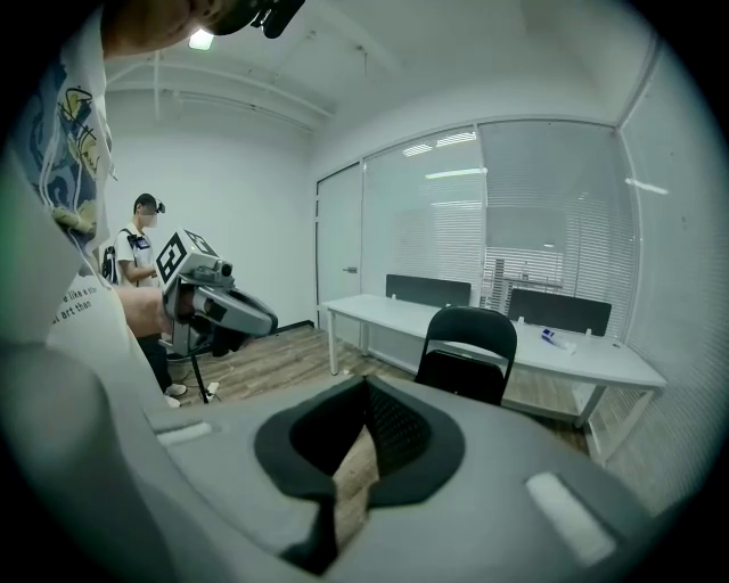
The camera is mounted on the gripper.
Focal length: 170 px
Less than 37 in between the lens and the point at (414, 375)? No.
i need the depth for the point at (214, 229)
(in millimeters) 1643 mm.
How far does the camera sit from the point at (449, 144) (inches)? 44.8 in.
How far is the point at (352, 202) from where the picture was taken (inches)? 76.9 in.
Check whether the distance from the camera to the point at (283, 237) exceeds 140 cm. Yes.
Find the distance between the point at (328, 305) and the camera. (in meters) 1.470 m.
